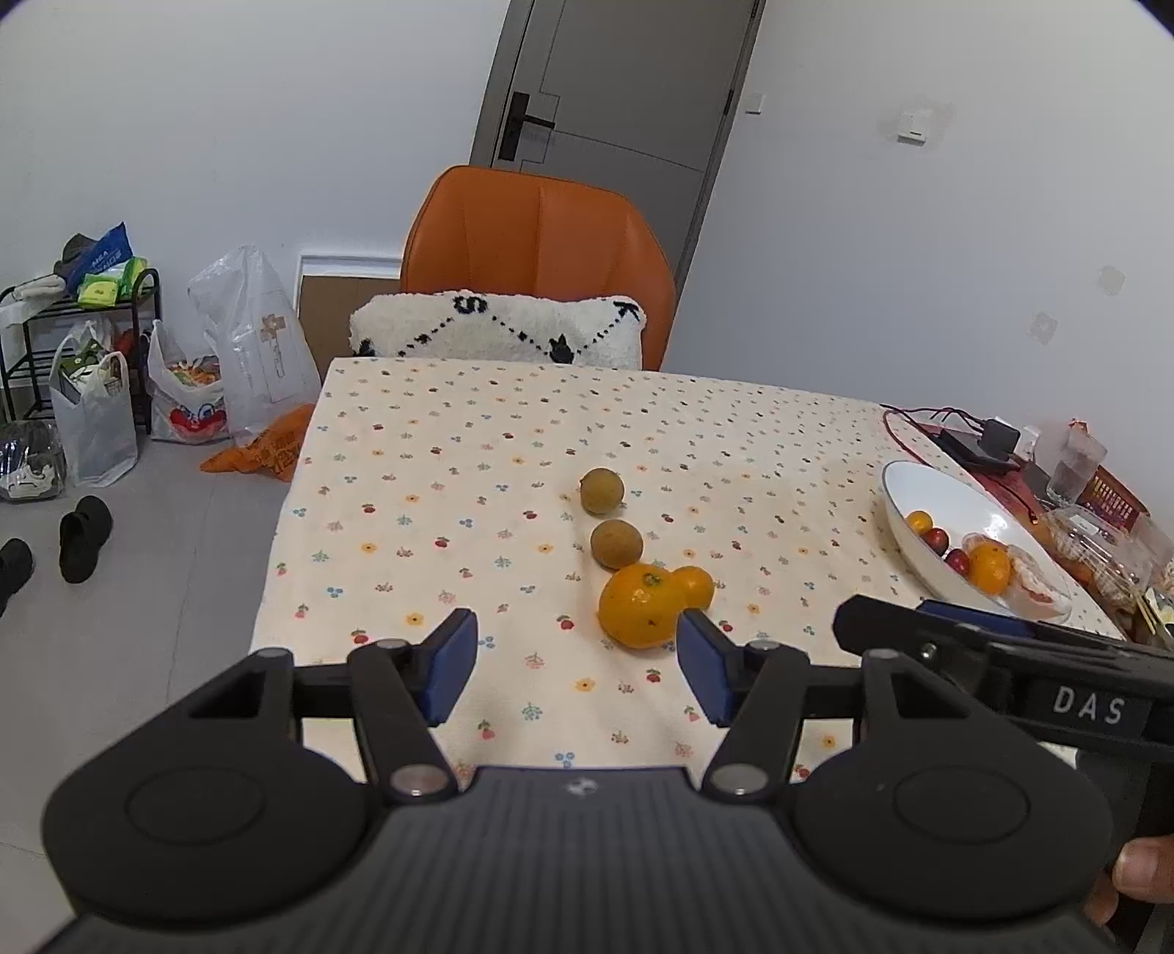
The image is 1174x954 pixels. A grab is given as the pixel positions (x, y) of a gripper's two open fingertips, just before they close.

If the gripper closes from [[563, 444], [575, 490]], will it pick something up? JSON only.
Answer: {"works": false, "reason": "finger_hits_object"}

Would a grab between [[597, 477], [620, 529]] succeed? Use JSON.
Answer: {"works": true}

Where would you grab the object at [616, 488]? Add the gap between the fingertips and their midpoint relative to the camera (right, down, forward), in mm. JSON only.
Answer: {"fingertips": [[556, 498], [638, 503]], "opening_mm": 52, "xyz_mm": [11, 6, 324]}

